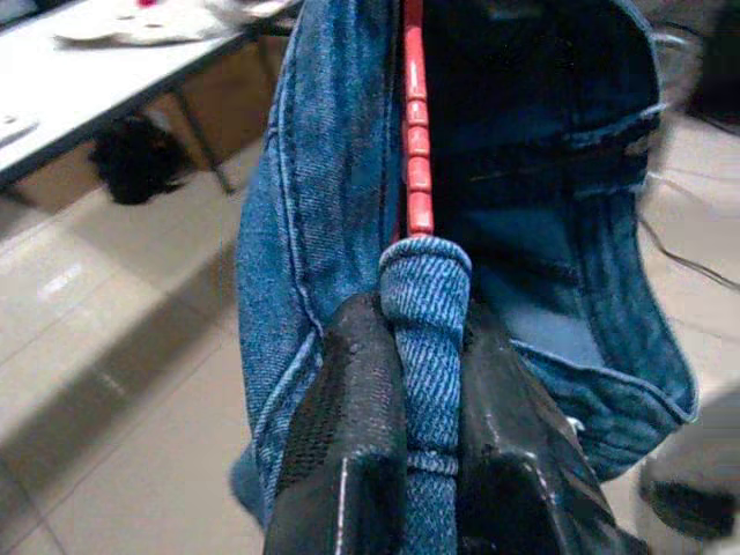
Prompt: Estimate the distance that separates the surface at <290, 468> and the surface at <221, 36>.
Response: Approx. 31.8 in

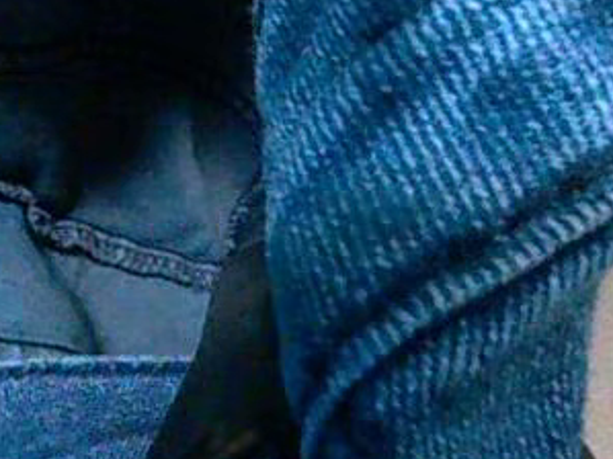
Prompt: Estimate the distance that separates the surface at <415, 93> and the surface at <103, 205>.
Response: Approx. 5.7 in

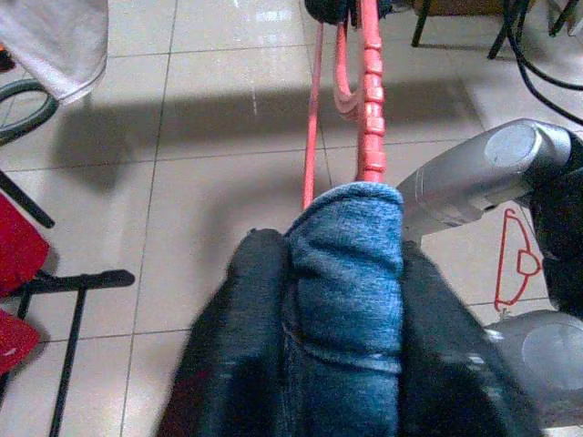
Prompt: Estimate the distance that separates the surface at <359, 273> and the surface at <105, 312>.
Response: Approx. 41.0 in

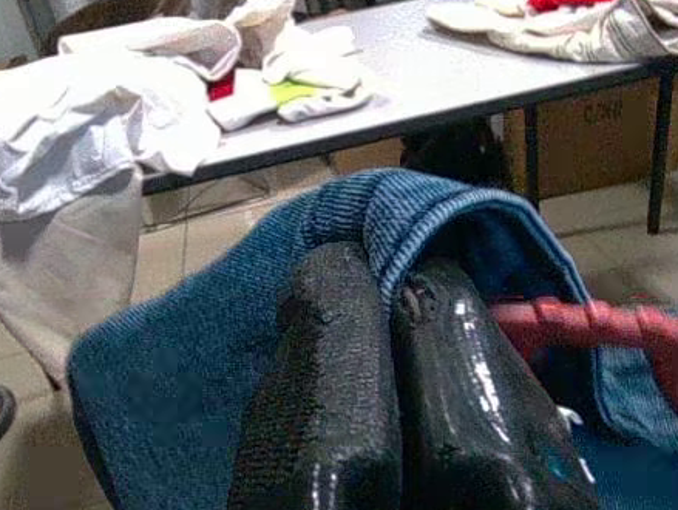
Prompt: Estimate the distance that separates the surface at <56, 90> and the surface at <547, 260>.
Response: Approx. 24.1 in

